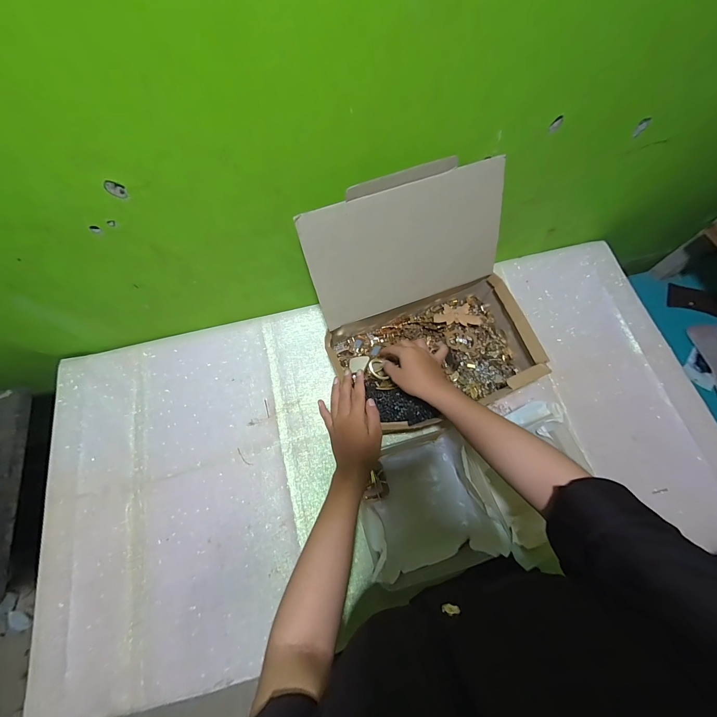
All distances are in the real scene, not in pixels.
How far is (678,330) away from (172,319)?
45.76 inches

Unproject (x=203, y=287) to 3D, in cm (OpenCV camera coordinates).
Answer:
(-27.7, -12.6, 57.0)

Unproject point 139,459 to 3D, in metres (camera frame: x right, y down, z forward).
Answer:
(-0.408, 0.188, 0.593)

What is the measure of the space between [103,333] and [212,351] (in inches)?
7.76

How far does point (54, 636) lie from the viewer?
19.33 inches

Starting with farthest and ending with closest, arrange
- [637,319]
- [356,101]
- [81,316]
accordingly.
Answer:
[637,319] > [81,316] > [356,101]

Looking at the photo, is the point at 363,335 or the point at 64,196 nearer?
the point at 64,196

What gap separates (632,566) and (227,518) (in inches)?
21.65

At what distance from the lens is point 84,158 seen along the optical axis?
0.333m

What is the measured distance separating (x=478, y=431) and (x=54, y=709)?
0.723 metres

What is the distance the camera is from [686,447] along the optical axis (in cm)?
54.9

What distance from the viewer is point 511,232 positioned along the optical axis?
0.688 m

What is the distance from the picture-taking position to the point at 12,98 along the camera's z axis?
0.278 m

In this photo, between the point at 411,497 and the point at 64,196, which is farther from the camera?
the point at 411,497

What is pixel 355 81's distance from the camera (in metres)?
0.324

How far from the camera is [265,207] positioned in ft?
1.424

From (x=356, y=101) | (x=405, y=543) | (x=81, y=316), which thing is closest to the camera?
(x=356, y=101)

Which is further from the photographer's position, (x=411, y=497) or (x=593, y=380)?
(x=593, y=380)

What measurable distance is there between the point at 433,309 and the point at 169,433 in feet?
1.867

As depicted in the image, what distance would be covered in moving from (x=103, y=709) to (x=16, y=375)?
607mm

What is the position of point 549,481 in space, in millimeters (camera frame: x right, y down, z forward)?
(219, 140, 364)

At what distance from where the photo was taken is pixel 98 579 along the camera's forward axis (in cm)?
52.3

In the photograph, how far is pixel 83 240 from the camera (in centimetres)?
42.5
